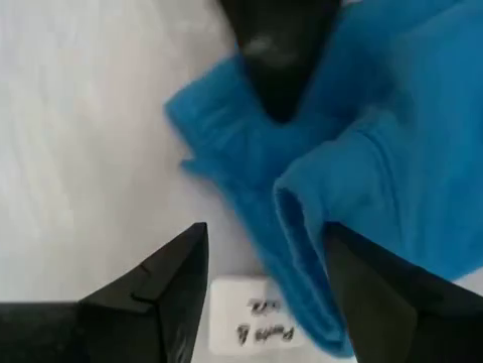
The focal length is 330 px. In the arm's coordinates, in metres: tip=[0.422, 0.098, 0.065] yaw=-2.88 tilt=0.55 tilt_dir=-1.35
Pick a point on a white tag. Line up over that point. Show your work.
White tag: at (253, 326)
Going straight down, the gripper lands at: (258, 240)
Error right in the image ~ -0.001 m
Error up in the image ~ -0.038 m
Image right, in the arm's axes = (cos(yaw), sin(yaw)) = (cos(-2.88), sin(-2.88)) = (-0.966, -0.259)
Image up, in the arm's axes = (-sin(yaw), cos(yaw)) = (0.259, -0.966)
Move = error right * image right + error up * image up = -0.001 * (-0.966, -0.259) + (-0.038) * (0.259, -0.966) = (-0.009, 0.037) m
Target = tip + move = (0.422, 0.098) + (-0.009, 0.037) = (0.413, 0.135) m
Distance to move = sqrt((-0.009)**2 + 0.037**2) = 0.038 m
Lined up before moving (within 0.02 m)? 0.038 >= 0.02, so no
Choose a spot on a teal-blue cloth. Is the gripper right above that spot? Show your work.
Teal-blue cloth: at (412, 155)
Going straight down, the gripper lands at: (258, 240)
Error right in the image ~ 0.062 m
Error up in the image ~ 0.033 m
Image right, in the arm's axes = (cos(yaw), sin(yaw)) = (cos(-2.88), sin(-2.88)) = (-0.966, -0.259)
Image up, in the arm's axes = (-sin(yaw), cos(yaw)) = (0.259, -0.966)
Move = error right * image right + error up * image up = 0.062 * (-0.966, -0.259) + 0.033 * (0.259, -0.966) = (-0.051, -0.048) m
Target = tip + move = (0.422, 0.098) + (-0.051, -0.048) = (0.371, 0.050) m
Distance to move = sqrt((-0.051)**2 + (-0.048)**2) = 0.070 m
Lined up (within 0.02 m)? 0.070 >= 0.02, so no
